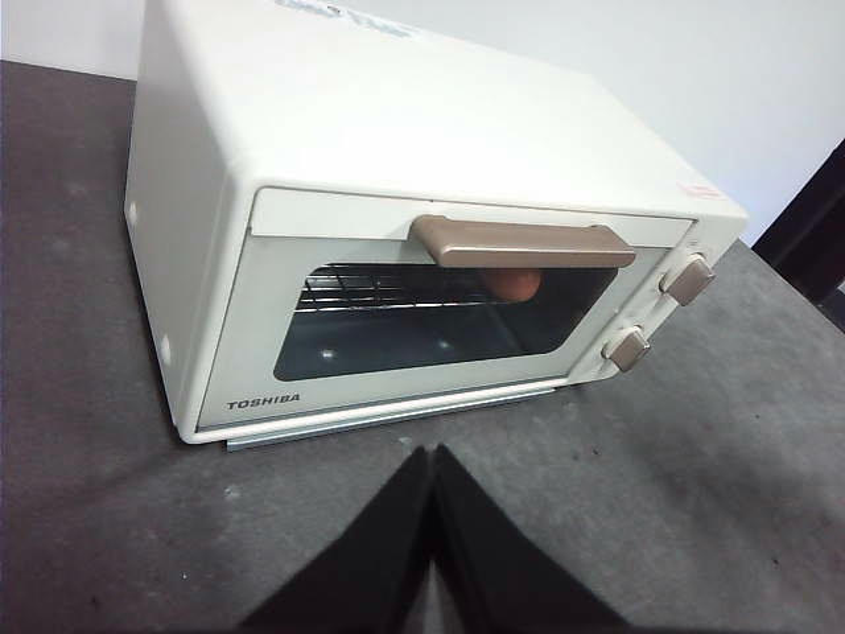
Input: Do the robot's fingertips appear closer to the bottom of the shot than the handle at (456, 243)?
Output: Yes.
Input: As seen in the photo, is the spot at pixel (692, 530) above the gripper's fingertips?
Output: No.
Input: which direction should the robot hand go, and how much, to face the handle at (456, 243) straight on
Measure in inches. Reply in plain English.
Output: The gripper is lined up with the handle once it moves 0.4 inches to the right and 0.3 inches up.
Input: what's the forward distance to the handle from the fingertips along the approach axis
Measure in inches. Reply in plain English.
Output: The approach-axis offset between the TCP and the handle is 6.2 inches.
